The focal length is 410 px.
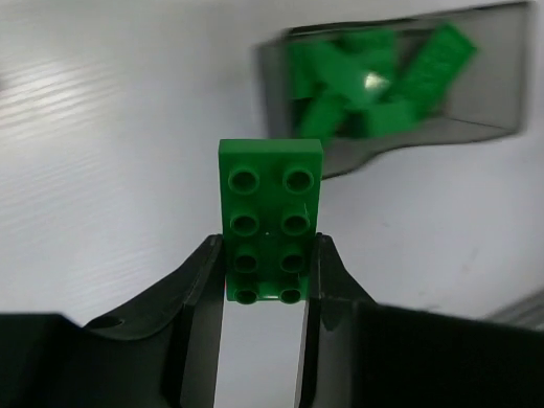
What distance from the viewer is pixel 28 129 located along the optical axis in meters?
0.231

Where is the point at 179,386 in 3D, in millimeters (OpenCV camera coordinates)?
(-18, 36, 81)

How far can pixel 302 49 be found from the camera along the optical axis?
0.226 metres

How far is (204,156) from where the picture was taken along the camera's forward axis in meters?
0.269

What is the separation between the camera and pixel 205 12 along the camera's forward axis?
24.4 cm

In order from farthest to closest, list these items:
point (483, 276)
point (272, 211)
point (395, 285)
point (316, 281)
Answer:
1. point (483, 276)
2. point (395, 285)
3. point (272, 211)
4. point (316, 281)

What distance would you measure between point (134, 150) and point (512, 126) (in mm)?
307

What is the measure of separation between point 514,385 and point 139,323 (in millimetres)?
59

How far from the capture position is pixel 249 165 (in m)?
0.123

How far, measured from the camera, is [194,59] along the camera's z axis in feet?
0.819

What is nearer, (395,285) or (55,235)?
(55,235)

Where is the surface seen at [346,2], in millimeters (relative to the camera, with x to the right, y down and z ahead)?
(50, -134, 271)

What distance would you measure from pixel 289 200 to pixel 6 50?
0.623 feet

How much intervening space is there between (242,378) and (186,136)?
19.8cm

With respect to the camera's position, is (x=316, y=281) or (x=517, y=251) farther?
(x=517, y=251)

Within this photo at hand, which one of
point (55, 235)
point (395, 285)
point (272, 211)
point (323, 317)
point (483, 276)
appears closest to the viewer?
point (323, 317)

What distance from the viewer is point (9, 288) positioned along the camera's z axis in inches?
9.91

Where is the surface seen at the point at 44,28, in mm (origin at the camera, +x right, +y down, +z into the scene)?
(-124, -95, 220)

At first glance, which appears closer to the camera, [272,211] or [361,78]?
[272,211]

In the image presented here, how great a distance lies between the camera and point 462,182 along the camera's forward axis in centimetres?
34.9

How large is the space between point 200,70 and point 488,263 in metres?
0.314

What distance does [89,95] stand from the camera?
236 mm

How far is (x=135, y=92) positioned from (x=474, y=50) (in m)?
0.225
